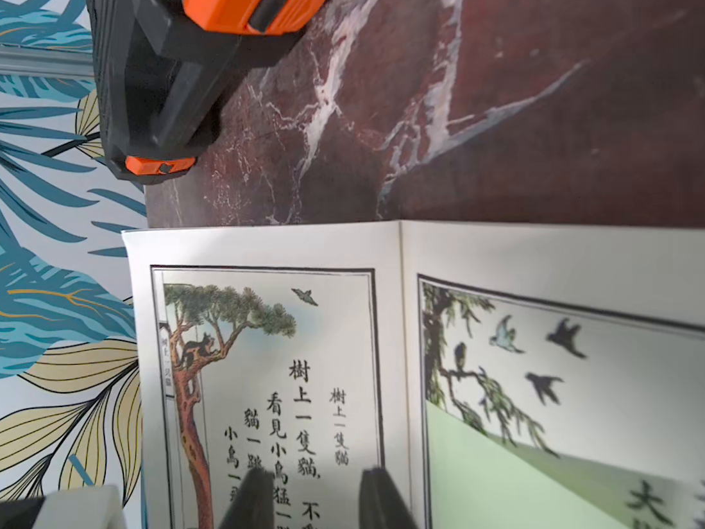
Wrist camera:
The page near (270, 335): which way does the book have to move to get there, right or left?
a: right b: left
b
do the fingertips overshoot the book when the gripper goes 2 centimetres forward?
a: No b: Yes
b
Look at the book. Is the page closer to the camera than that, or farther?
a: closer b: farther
b
